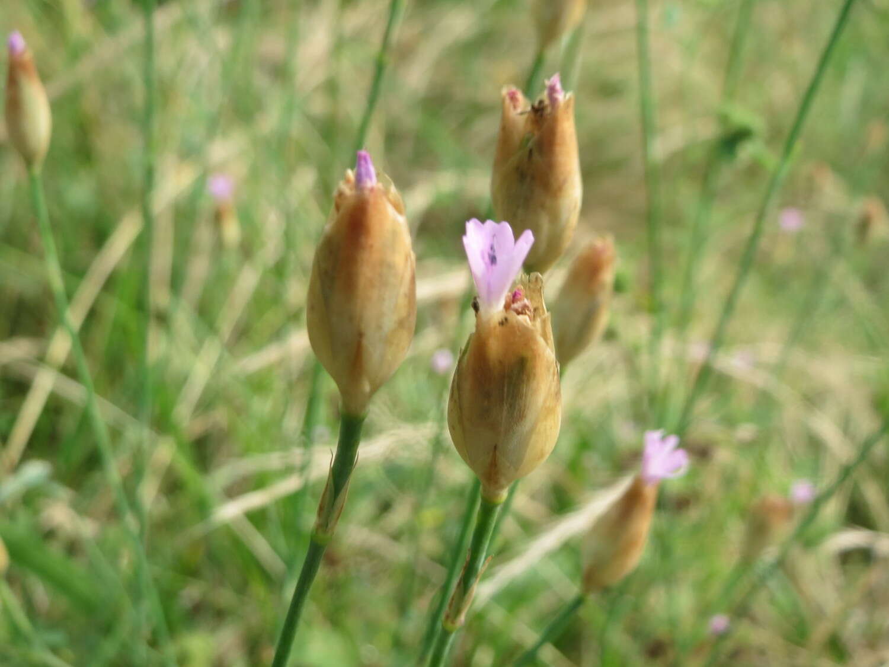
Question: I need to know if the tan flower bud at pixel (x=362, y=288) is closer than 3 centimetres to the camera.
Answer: no

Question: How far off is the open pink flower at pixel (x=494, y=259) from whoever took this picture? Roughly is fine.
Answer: 8 centimetres

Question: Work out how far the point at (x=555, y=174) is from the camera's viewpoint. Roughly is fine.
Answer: 9 centimetres

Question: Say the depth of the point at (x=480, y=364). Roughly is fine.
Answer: 8 centimetres

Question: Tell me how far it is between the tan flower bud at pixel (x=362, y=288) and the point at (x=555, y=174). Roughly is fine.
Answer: 2 centimetres

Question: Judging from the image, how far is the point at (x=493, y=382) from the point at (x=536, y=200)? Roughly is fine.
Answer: 2 centimetres

